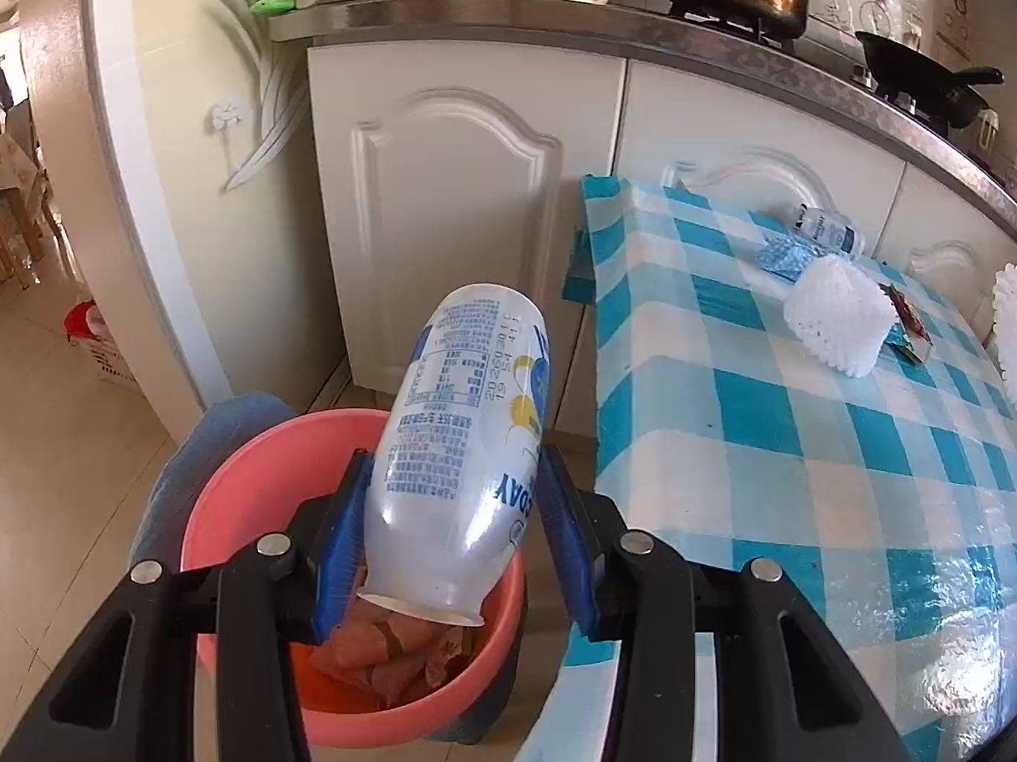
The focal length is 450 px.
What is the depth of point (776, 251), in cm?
31.4
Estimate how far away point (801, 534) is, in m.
0.151
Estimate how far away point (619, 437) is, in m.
0.233
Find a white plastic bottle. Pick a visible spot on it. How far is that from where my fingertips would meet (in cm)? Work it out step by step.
Where the fingertips would meet: pixel (455, 461), depth: about 13.1 cm
White plastic bottle: pixel (448, 506), depth: about 8.9 cm
Ahead = object depth - fingertip depth = 8.9 - 13.1 = -4.2 cm
Right of the fingertips: about -0.1 cm
Down from the fingertips: about -0.1 cm
Distance = sqrt(ahead^2 + right^2 + down^2) = sqrt((-4.2)^2 + (-0.1)^2 + (-0.1)^2) = 4.2 cm
